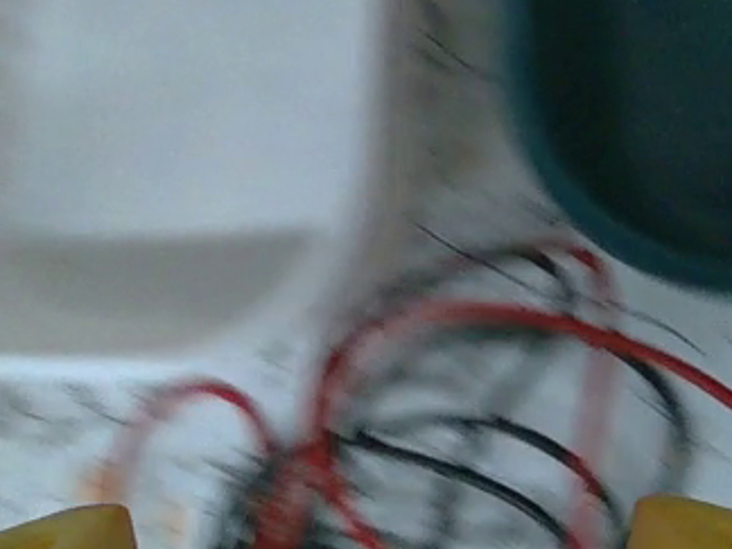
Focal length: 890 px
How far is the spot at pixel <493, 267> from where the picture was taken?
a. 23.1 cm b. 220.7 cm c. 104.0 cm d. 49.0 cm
a
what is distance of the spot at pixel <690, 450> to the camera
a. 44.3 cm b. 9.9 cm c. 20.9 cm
c
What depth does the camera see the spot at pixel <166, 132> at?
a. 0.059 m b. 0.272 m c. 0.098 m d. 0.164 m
b
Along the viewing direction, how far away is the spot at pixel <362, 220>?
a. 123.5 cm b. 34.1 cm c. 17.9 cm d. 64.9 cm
c
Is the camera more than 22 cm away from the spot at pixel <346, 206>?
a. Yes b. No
b
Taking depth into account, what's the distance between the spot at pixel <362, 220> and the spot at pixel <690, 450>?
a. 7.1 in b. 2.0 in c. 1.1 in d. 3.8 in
d
